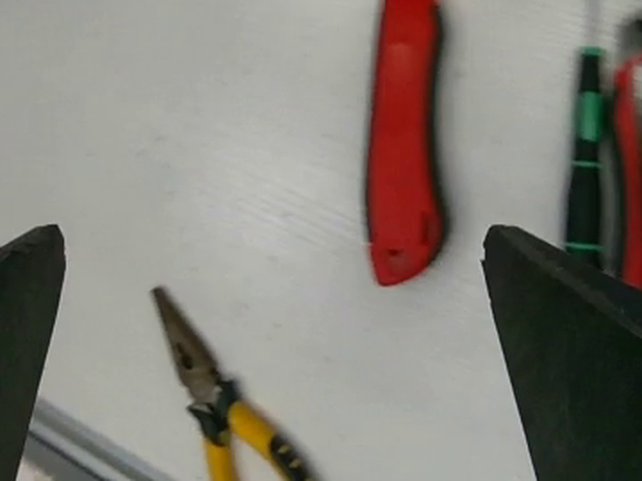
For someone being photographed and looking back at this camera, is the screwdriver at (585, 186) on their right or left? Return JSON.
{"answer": "left"}
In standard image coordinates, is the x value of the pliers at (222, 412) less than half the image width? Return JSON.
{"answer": "yes"}
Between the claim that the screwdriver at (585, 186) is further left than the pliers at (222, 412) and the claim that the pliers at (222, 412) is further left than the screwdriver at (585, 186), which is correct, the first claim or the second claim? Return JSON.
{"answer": "the second claim"}
